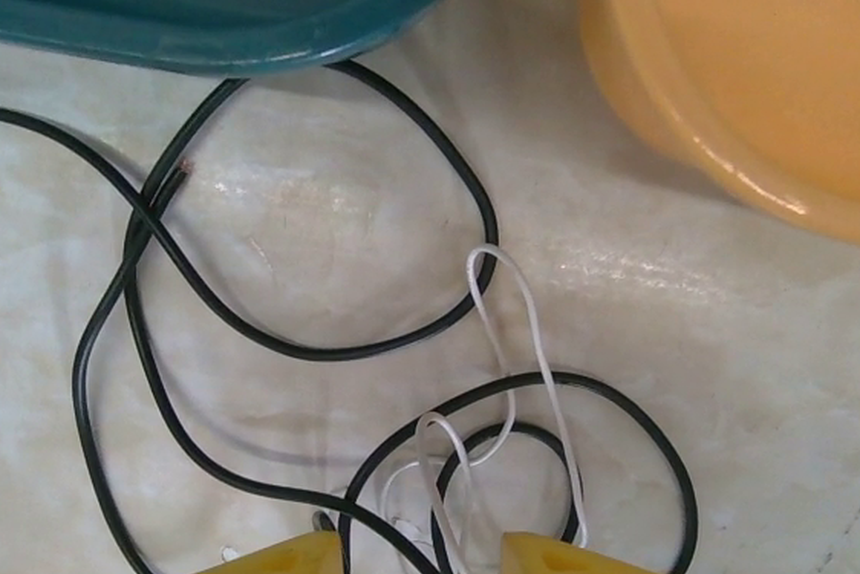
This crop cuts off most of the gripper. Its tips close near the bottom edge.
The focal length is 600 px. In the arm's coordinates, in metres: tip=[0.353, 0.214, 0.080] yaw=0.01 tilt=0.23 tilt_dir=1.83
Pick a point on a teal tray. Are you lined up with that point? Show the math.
Teal tray: pixel (86, 9)
Spot straight below the gripper: (434, 407)
Gap right in the image ≈ -0.044 m
Gap up in the image ≈ 0.079 m
Image right, in the arm's axes = (cos(yaw), sin(yaw)) = (cos(0.01), sin(0.01)) = (1.000, 0.010)
Image up, in the arm's axes = (-sin(yaw), cos(yaw)) = (-0.010, 1.000)
Move = gap right · image right + gap up · image up = -0.044 · (1.000, 0.010) + 0.079 · (-0.010, 1.000) = (-0.045, 0.079) m
Goal = tip + move = (0.353, 0.214) + (-0.045, 0.079) = (0.308, 0.293) m
Length of the move = √((-0.045)² + 0.079²) = 0.091 m
Lined up (within 0.02 m)? 0.091 ≥ 0.02, so no
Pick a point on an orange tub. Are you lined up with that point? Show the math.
Orange tub: pixel (759, 71)
Spot straight below the gripper: (434, 407)
Gap right in the image ≈ 0.074 m
Gap up in the image ≈ 0.082 m
Image right, in the arm's axes = (cos(yaw), sin(yaw)) = (cos(0.01), sin(0.01)) = (1.000, 0.010)
Image up, in the arm's axes = (-sin(yaw), cos(yaw)) = (-0.010, 1.000)
Move = gap right · image right + gap up · image up = 0.074 · (1.000, 0.010) + 0.082 · (-0.010, 1.000) = (0.073, 0.083) m
Goal = tip + move = (0.353, 0.214) + (0.073, 0.083) = (0.426, 0.297) m
Length of the move = √(0.073² + 0.083²) = 0.111 m
Lined up (within 0.02 m)? 0.111 ≥ 0.02, so no
